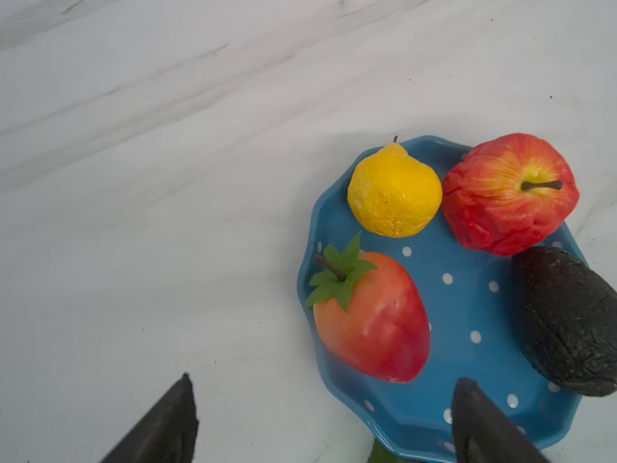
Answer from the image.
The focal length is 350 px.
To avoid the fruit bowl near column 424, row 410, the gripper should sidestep left.
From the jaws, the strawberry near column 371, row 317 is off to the right as seen in the photo.
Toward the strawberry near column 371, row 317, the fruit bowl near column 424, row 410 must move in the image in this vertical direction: up.
